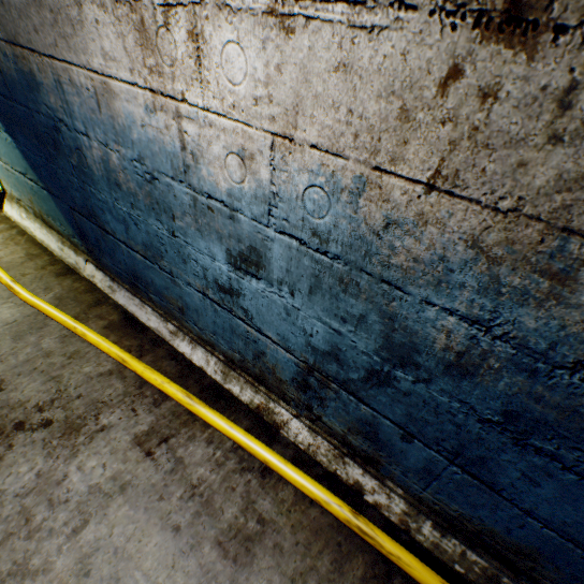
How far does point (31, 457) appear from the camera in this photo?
1.79 meters

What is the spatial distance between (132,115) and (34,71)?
0.87 metres

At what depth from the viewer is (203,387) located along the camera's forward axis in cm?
221

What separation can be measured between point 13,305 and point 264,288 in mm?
2275

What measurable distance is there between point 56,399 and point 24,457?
35 cm

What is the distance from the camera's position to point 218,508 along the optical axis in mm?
1682

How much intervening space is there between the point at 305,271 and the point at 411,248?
444 millimetres

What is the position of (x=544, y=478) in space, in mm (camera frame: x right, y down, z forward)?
(833, 616, 1103)

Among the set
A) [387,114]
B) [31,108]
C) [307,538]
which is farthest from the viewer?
[31,108]

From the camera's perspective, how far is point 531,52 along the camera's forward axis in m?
0.67

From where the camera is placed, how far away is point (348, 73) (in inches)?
35.5

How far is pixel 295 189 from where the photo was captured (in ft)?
3.88

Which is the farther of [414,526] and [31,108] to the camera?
[31,108]

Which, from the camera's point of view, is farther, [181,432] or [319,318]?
[181,432]

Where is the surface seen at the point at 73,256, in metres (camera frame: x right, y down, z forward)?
(-1.88, -0.30, 2.98)

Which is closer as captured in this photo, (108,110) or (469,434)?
(469,434)

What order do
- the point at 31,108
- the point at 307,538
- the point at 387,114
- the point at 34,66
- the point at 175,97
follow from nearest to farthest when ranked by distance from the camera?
the point at 387,114 → the point at 175,97 → the point at 307,538 → the point at 34,66 → the point at 31,108

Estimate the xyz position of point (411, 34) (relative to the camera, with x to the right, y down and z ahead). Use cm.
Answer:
(26, -56, 78)

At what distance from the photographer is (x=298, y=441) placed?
193cm

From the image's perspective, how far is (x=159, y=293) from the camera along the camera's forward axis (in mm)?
2340

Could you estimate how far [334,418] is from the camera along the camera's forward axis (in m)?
1.73

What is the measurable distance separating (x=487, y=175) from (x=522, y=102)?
15cm

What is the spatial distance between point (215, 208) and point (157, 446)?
136 centimetres
